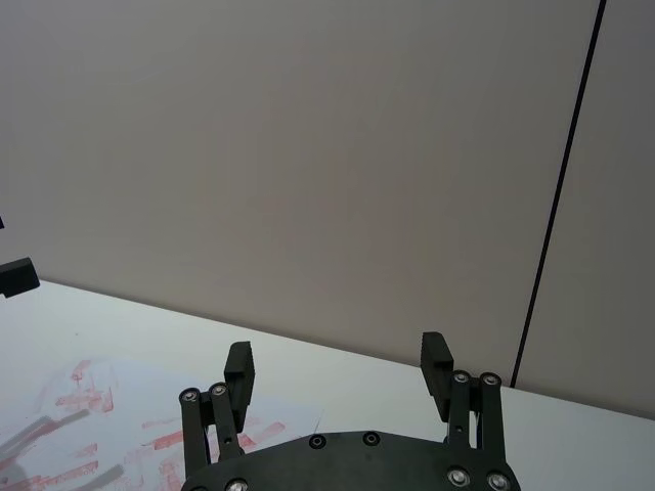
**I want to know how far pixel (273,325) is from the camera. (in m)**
0.517 metres

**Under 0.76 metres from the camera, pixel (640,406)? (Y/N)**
Y

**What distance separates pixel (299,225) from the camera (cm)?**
46.8 centimetres

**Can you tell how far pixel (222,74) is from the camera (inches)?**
17.6 inches

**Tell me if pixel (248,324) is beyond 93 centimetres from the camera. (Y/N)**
N

